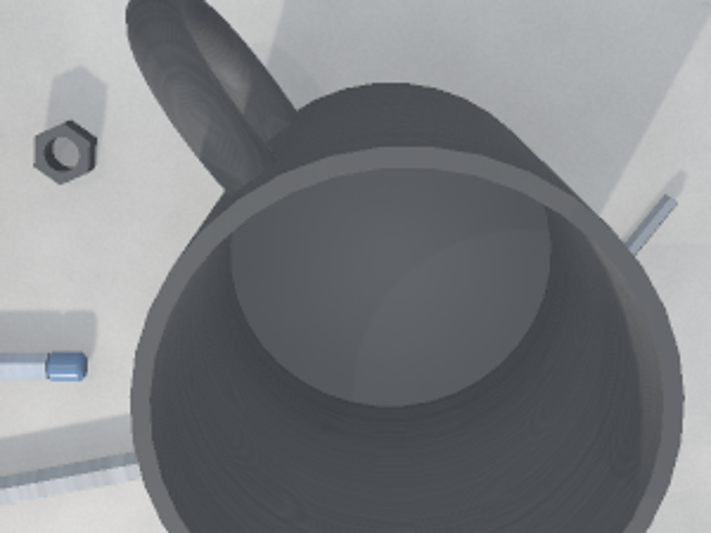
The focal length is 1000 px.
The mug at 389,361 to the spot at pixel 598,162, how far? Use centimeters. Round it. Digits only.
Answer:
7
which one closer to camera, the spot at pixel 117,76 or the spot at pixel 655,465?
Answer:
spot at pixel 655,465
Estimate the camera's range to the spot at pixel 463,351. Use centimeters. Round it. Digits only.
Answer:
25
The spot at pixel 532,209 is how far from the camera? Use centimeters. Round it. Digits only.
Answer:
24
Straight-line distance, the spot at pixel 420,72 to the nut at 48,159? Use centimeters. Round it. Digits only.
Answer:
9
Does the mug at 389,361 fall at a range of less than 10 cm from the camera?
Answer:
Nope.
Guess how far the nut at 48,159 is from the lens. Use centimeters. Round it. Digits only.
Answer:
23
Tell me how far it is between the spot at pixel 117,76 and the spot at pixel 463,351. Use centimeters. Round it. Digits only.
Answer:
11
